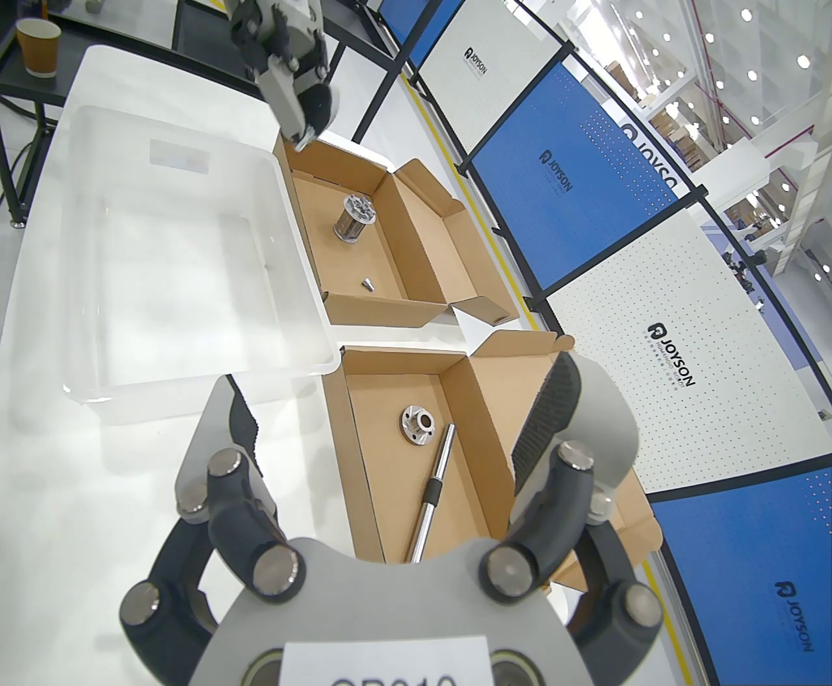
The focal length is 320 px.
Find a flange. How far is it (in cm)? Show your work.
Position in the image: (418, 425)
Edge pixels: (417, 406), (417, 445)
Size in pixels = 445 - 406 = 39 px
Actual size ≈ 5.0 cm
Depth = focal length * actual size / size in pixels = 320 * 5.0 / 39 = 41.0 cm
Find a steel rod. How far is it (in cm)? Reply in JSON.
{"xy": [435, 487], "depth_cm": 37.5}
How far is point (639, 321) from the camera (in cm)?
181.3
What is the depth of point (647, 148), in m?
1.780
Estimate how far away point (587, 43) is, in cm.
306.5
